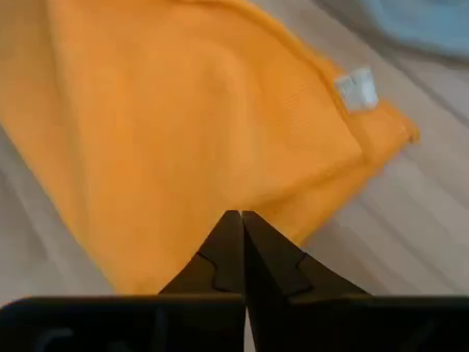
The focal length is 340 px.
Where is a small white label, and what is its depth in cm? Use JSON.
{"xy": [354, 85], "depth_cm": 19.2}
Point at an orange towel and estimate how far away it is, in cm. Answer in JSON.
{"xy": [161, 99], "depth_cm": 20.2}
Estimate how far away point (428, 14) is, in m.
0.192
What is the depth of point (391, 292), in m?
0.179
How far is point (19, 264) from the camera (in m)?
0.209
